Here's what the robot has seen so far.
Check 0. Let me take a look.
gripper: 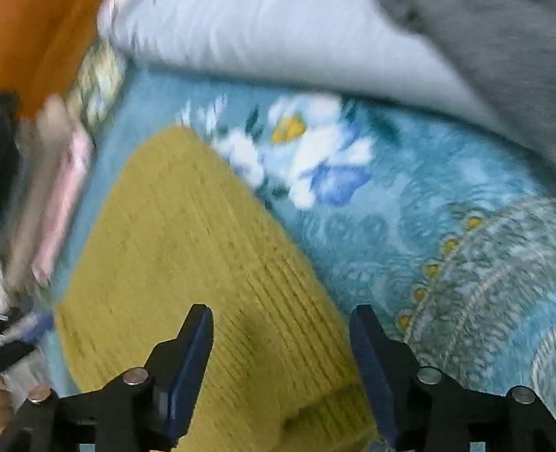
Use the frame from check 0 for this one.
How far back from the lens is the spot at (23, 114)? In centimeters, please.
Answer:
73.3 cm
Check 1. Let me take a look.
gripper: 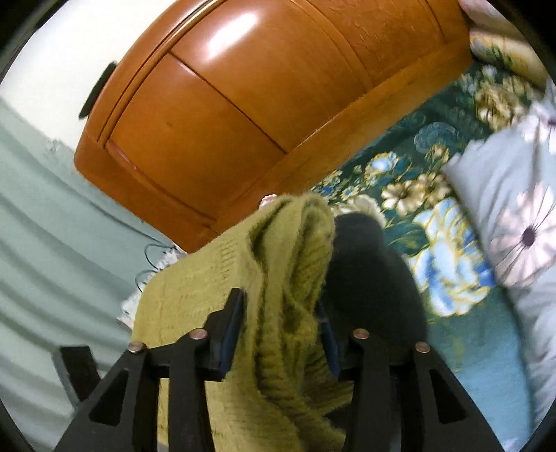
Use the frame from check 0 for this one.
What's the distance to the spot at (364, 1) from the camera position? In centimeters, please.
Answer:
16.4 cm
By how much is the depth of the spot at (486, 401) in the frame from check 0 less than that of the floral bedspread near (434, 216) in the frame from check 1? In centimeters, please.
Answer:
24.1 cm
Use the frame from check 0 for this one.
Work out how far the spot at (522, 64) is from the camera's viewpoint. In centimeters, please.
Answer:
10.5 cm
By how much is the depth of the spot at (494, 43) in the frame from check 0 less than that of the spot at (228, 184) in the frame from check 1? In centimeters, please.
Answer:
40.1 cm
